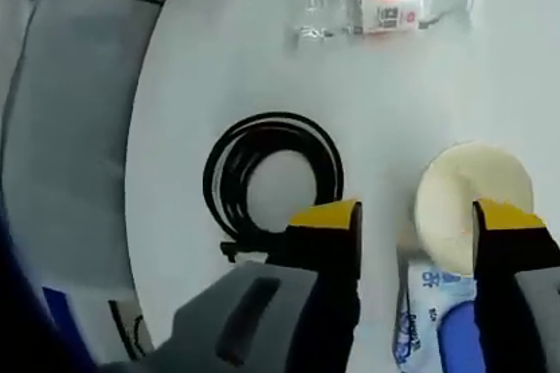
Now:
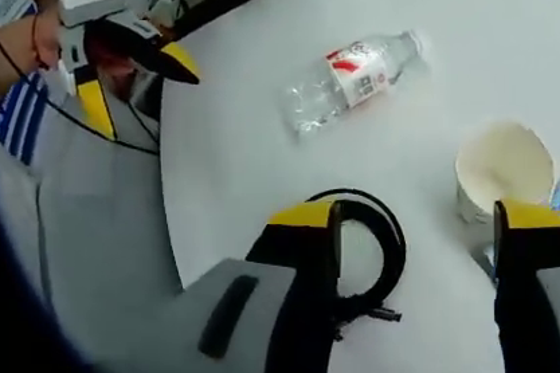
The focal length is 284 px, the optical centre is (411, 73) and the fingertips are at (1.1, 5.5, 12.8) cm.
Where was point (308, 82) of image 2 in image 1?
out of view
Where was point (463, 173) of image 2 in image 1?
[433, 173]
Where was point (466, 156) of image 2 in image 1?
[446, 159]
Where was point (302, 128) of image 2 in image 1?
[303, 33]
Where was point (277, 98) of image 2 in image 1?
out of view
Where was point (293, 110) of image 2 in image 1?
[302, 10]
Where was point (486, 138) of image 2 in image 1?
[474, 153]
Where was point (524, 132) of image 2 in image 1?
[513, 164]
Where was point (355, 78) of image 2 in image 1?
[381, 5]
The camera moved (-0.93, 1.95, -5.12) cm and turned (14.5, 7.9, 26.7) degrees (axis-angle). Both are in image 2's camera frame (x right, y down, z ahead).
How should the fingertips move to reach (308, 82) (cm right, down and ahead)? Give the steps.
Match in image 1: out of view, so can't triangulate
Estimated depth ~ 27.1 cm
Right of the camera ~ -10.3 cm
Down from the camera ~ 0.9 cm
From the fingertips = (right, down, depth) - fingertips = (-10.3, 0.9, 27.1) - (1.1, 5.5, 12.8) = (-11.4, -4.6, 14.3) cm
Would the fingertips close on that exact spot? no
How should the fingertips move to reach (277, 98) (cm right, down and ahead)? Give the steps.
Match in image 1: out of view, so can't triangulate
Estimated depth ~ 31.9 cm
Right of the camera ~ -16.4 cm
Down from the camera ~ 3.1 cm
From the fingertips = (right, down, depth) - fingertips = (-16.4, 3.1, 31.9) - (1.1, 5.5, 12.8) = (-17.5, -2.4, 19.1) cm
Would the fingertips close on that exact spot? no
